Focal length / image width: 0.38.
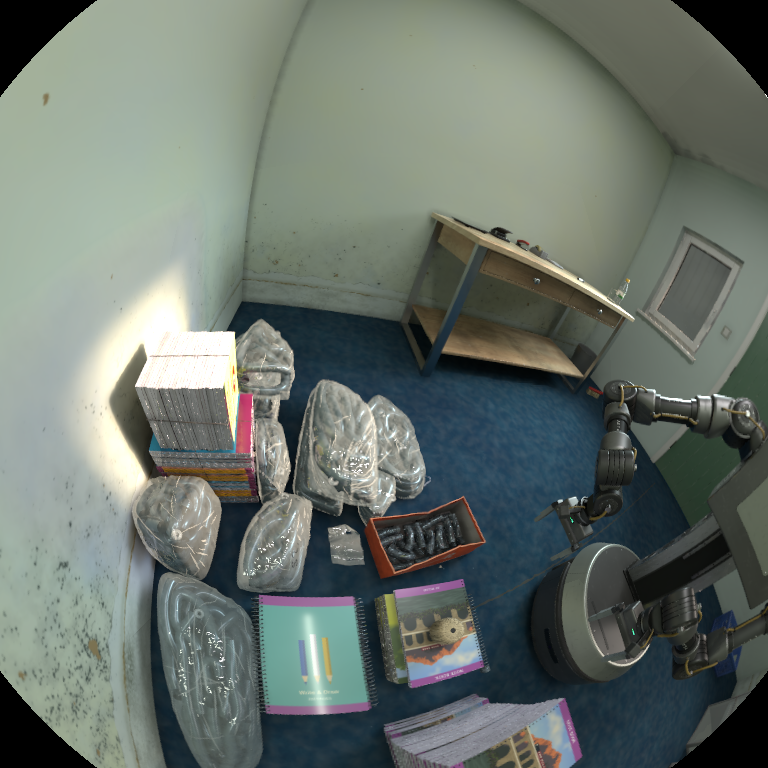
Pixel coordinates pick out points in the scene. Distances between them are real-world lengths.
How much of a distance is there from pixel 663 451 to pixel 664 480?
25.1 centimetres

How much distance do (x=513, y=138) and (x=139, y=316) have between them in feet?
6.752

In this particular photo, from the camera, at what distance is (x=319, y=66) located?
81.1cm

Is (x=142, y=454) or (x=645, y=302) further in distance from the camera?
(x=645, y=302)

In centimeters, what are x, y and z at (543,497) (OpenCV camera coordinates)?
(74.5, 53.0, 113.7)

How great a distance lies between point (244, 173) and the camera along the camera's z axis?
102.9 cm

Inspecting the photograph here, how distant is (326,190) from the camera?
4.396 feet

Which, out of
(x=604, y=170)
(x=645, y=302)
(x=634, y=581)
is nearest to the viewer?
(x=634, y=581)

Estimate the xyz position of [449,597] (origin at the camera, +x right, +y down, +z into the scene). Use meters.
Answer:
(0.180, 0.588, 0.630)

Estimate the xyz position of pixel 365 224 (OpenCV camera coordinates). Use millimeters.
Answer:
(-109, -937, 1520)

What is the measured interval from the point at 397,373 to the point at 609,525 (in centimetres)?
146.0

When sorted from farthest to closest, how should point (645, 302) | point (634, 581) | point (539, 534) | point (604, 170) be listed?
1. point (645, 302)
2. point (604, 170)
3. point (539, 534)
4. point (634, 581)

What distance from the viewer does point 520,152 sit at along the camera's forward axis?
1.264 m

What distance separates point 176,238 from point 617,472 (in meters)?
1.230

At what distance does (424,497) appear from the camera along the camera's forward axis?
1.010 meters

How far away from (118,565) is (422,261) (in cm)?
194.9

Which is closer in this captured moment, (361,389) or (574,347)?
(361,389)

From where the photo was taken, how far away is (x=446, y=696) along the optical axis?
1.511 feet

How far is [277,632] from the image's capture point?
1.362 ft

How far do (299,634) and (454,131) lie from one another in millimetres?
2182

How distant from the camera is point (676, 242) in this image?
137.2 cm

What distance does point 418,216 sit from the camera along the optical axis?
1.530 meters

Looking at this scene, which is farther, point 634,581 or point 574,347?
point 574,347
